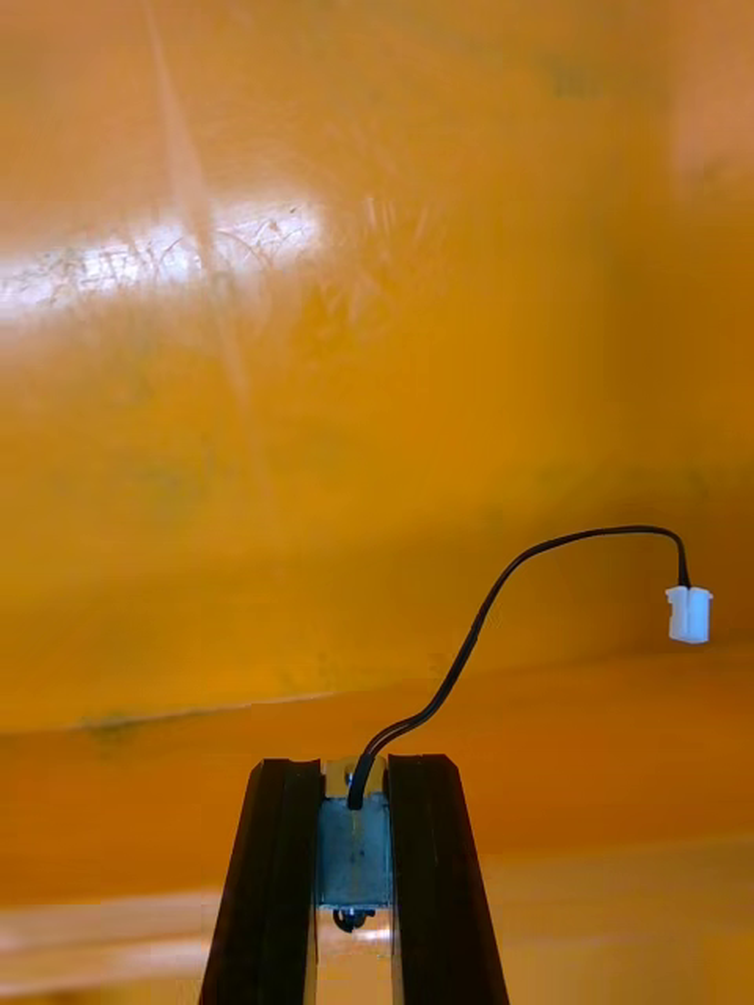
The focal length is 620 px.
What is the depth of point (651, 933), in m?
0.148
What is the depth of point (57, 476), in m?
0.188
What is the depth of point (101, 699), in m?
0.215
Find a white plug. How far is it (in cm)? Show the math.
Position in the image: (688, 613)
Opposite edges: (669, 615), (710, 615)
Apparent size = 710 − 669 = 41 px
Physical size ≈ 1.3 cm
Distance = focal length × physical size / apparent size = 620 × 1.3 / 41 = 19.7 cm
